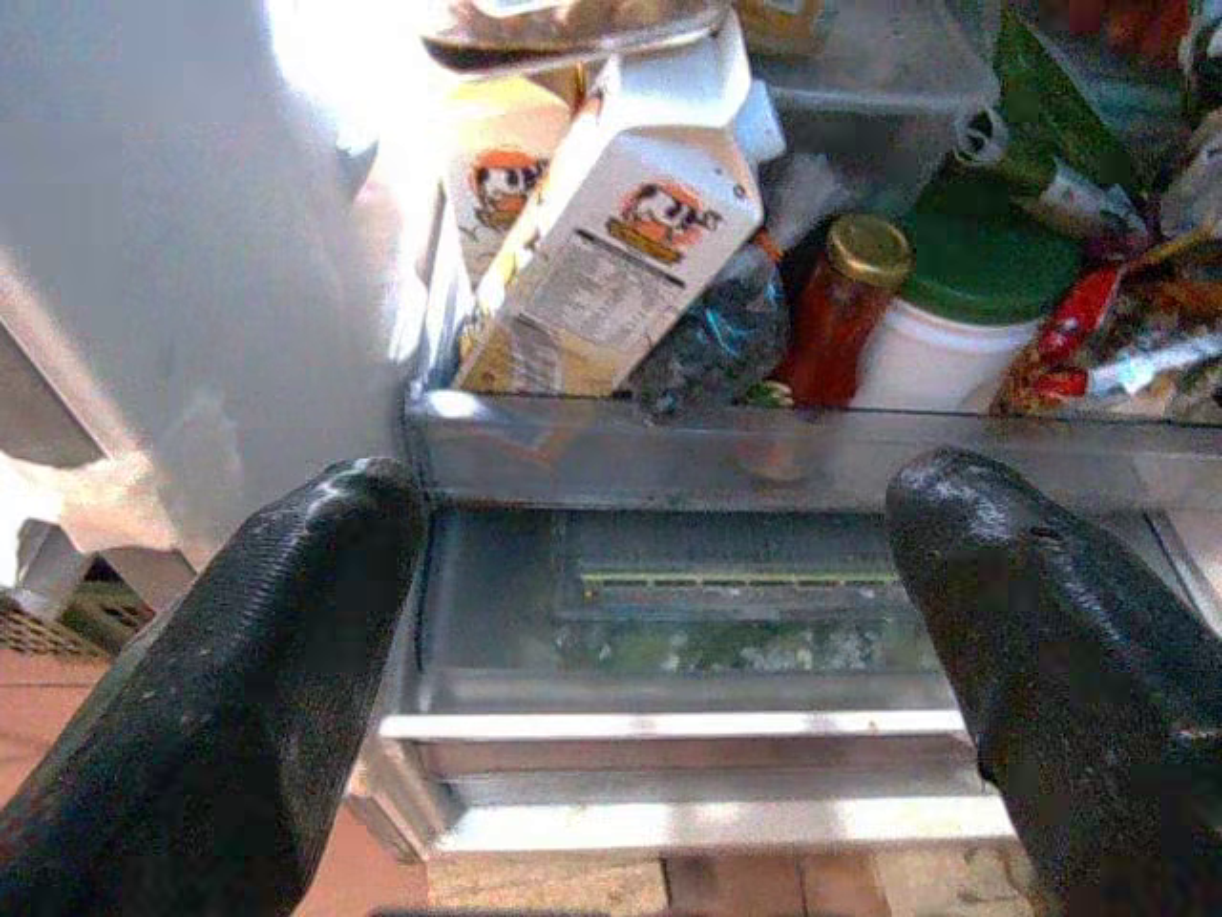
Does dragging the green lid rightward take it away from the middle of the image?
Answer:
Yes.
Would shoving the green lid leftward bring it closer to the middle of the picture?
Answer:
Yes.
